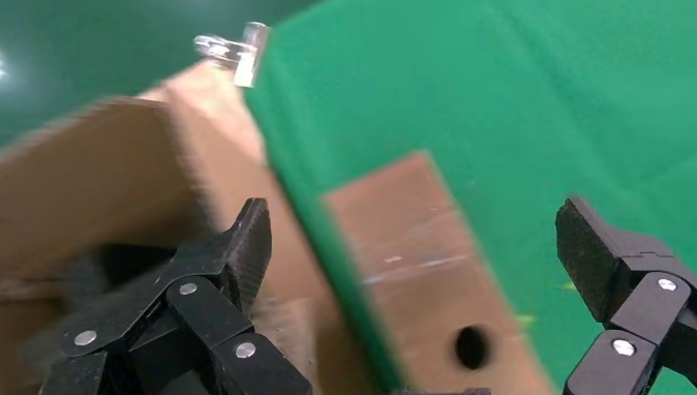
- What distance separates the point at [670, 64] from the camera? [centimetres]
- 42.9 cm
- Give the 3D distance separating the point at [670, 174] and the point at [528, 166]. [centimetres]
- 14.1 cm
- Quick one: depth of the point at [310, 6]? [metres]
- 0.460 m
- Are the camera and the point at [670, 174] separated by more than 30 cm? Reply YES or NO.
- YES
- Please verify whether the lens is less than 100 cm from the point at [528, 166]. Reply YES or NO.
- YES
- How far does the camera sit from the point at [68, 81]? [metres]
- 0.470 m
